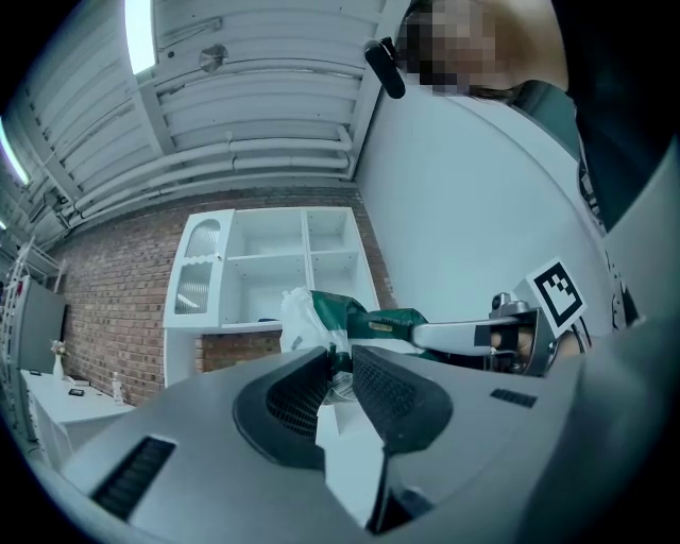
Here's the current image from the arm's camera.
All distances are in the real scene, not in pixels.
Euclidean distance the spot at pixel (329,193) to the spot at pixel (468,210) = 1184 mm
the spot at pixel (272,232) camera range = 992 mm
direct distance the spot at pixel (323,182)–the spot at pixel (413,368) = 1650 mm
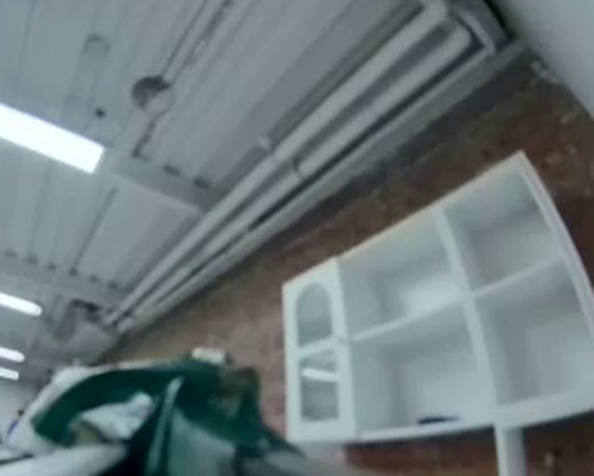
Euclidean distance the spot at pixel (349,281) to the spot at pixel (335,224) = 600 mm
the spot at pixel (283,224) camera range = 2171 mm
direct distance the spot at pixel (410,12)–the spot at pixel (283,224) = 1306 mm
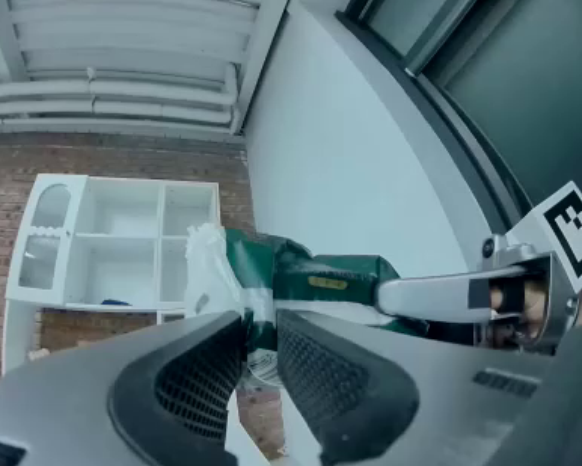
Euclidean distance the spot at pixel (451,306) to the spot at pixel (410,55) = 985 mm
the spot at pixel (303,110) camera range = 962 mm
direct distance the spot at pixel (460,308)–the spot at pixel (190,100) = 1547 mm
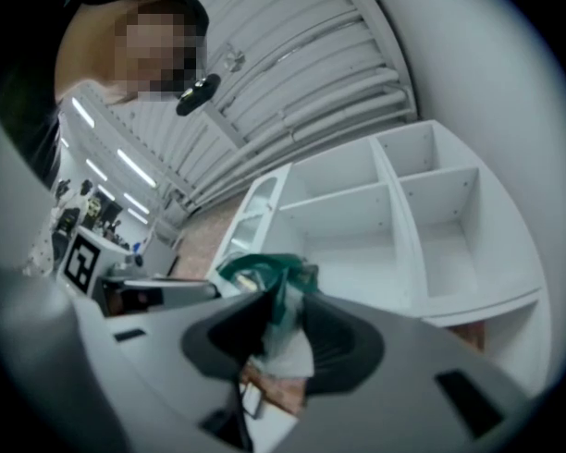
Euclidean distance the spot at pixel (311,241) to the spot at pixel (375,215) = 310 mm
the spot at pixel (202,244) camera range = 1695 mm
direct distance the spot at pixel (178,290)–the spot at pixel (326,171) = 723 mm
